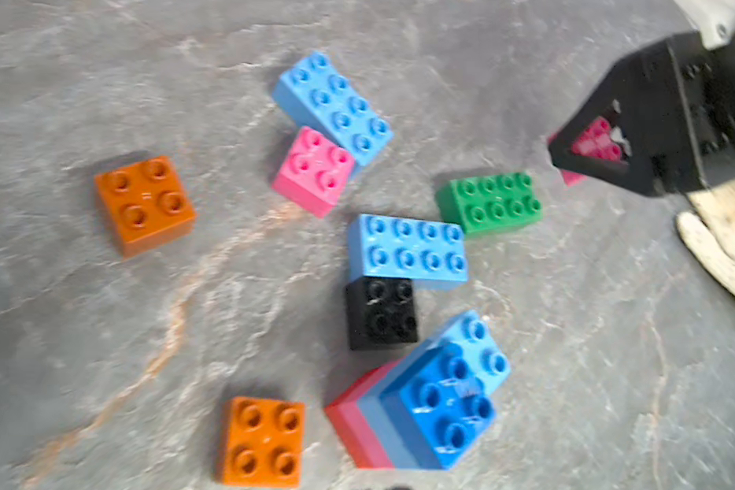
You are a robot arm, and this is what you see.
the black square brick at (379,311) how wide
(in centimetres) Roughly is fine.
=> It measures about 4 cm.
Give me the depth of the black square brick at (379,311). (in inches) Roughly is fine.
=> It's roughly 11 in from the lens.
